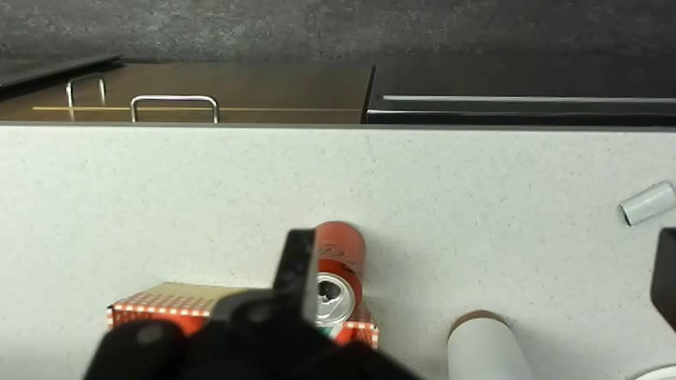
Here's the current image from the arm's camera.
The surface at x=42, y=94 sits 986 mm from the camera.
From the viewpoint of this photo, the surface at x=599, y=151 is 579 mm away.
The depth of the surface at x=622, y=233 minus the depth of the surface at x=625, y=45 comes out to -792 mm.
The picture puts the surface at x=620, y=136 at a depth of 573 mm.
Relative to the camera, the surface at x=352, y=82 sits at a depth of 981 mm.
